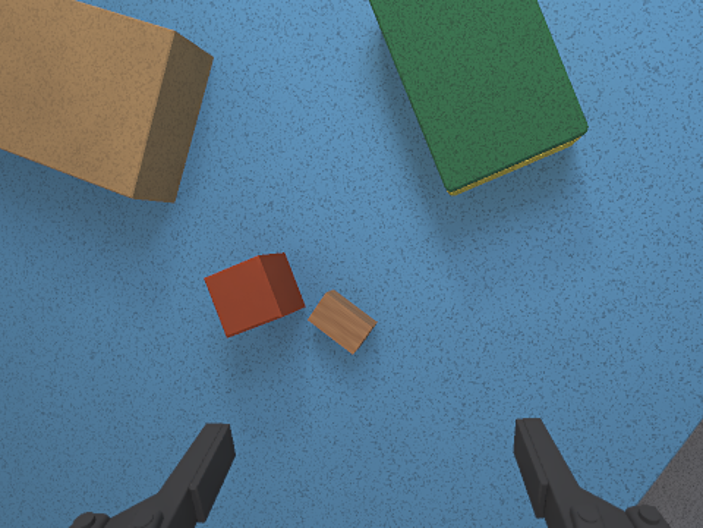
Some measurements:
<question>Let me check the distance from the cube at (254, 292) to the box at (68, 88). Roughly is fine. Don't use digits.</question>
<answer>sixteen centimetres</answer>
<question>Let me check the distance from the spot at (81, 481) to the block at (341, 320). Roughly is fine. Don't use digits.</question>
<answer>twenty-three centimetres</answer>
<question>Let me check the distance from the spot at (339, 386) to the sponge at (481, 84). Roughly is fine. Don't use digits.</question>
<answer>nineteen centimetres</answer>
